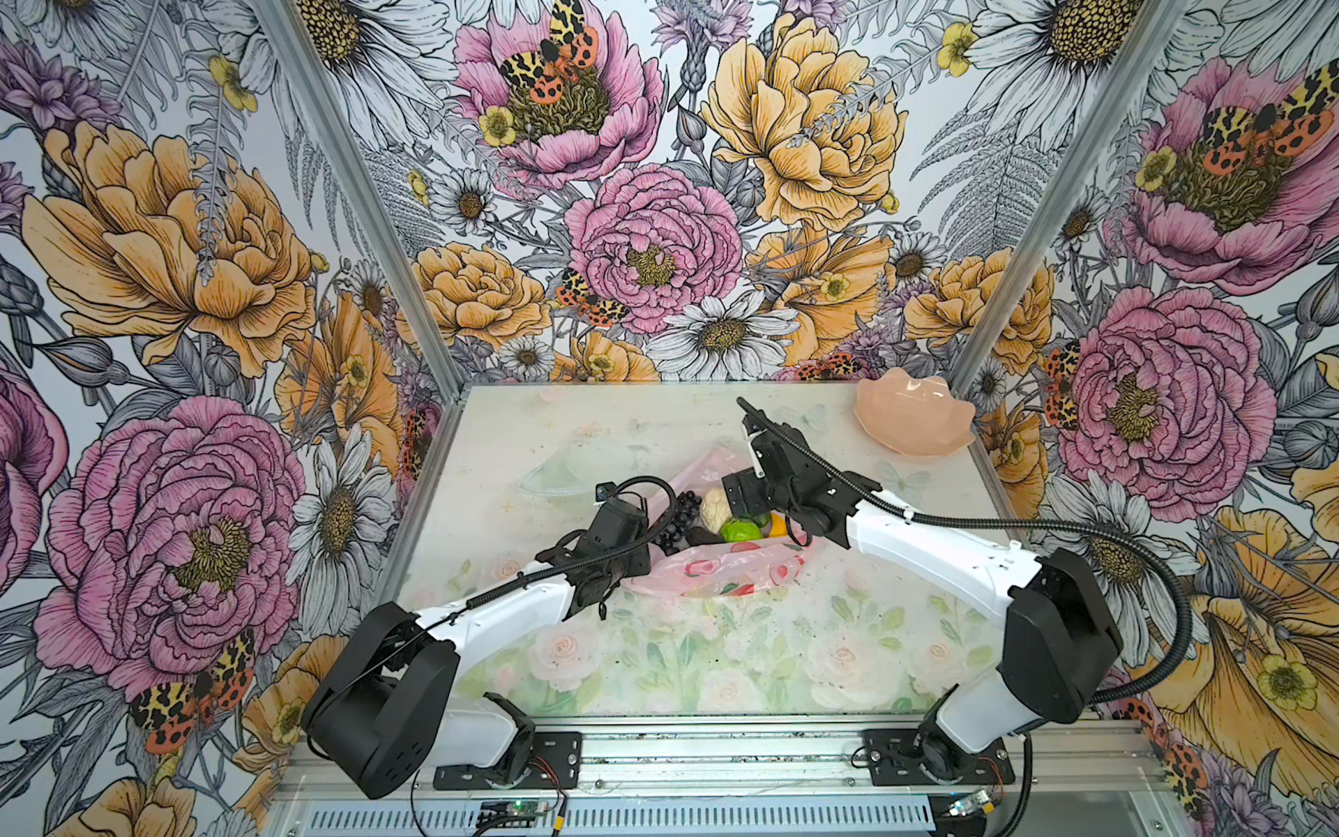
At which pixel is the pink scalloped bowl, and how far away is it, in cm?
(913, 416), 113.8 cm
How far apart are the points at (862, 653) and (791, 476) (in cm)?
39.7
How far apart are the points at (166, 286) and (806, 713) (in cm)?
98.6
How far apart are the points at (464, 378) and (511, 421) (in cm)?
19.8
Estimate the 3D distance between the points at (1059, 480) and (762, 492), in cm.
59.0
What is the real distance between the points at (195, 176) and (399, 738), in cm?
66.4
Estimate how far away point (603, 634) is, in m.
0.875
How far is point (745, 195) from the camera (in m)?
0.942
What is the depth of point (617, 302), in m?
1.109
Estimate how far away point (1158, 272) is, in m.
0.755
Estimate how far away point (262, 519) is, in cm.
70.9
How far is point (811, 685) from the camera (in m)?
0.823
